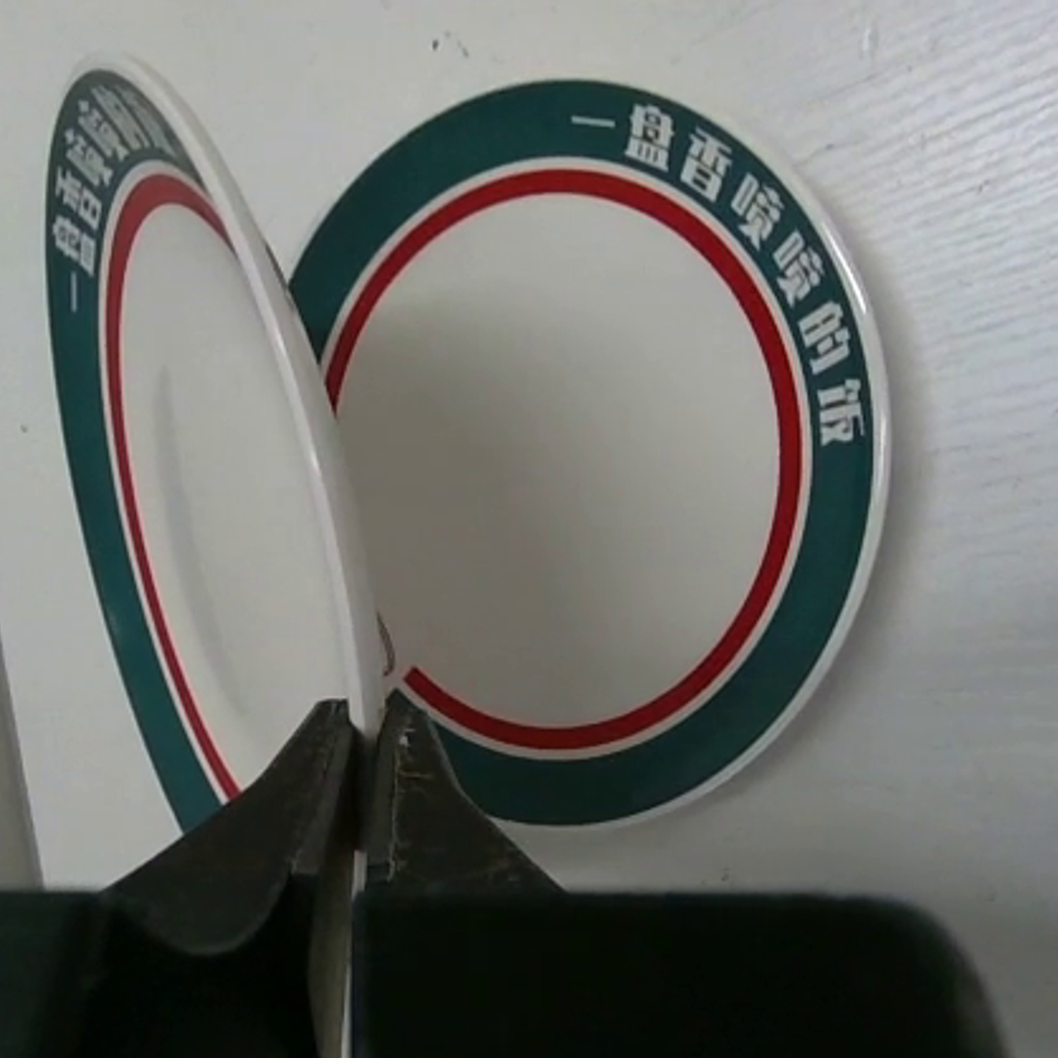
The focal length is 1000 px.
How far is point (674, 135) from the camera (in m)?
0.205
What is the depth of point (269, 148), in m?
0.305
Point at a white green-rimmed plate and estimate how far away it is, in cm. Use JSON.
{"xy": [588, 317], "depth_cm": 23.2}
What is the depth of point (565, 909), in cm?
3.4
